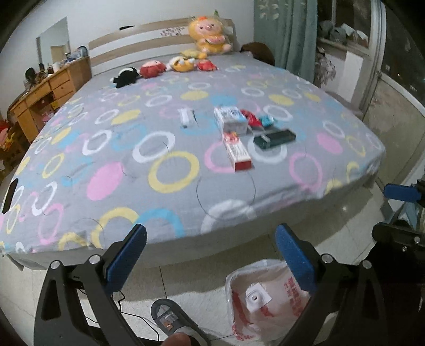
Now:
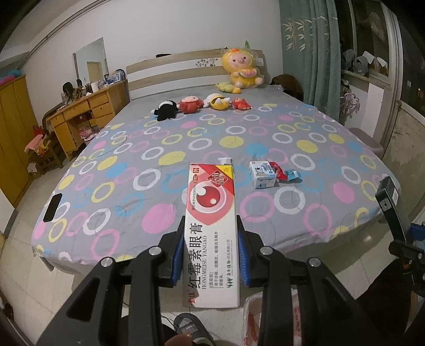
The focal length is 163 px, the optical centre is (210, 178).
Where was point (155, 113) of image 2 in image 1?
[115, 81]
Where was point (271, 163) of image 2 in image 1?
[241, 110]
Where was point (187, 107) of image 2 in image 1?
[148, 71]
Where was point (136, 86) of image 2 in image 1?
[98, 61]
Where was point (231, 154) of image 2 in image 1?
[193, 106]
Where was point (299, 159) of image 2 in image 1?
[273, 110]
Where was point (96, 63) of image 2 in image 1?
[60, 47]
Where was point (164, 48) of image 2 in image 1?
[128, 21]
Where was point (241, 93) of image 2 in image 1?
[208, 58]
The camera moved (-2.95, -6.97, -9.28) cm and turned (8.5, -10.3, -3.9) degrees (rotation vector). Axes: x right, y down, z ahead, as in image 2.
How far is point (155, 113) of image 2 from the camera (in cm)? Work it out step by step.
In image 1: (115, 81)
Lens distortion: too large to triangulate
Depth: about 106.0 cm
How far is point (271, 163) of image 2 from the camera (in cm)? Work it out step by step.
In image 1: (241, 110)
Lens distortion: too large to triangulate
Depth: about 54.2 cm
